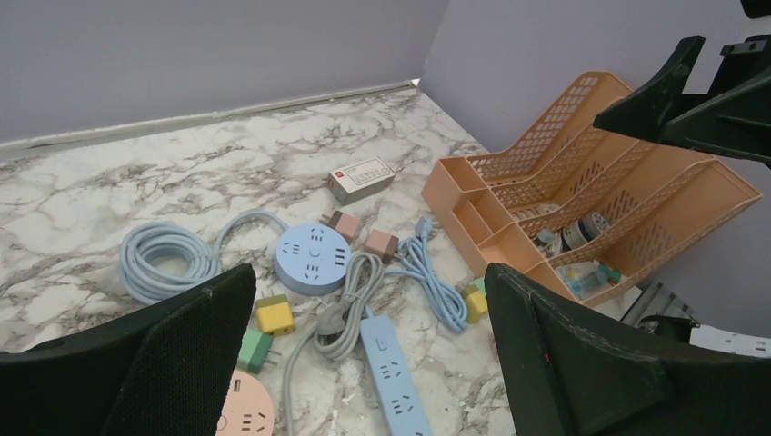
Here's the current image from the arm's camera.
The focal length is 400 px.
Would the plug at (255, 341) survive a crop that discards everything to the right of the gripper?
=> yes
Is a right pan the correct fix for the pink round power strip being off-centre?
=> no
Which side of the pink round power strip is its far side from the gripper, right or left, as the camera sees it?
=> left
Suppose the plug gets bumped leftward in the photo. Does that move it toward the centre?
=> no
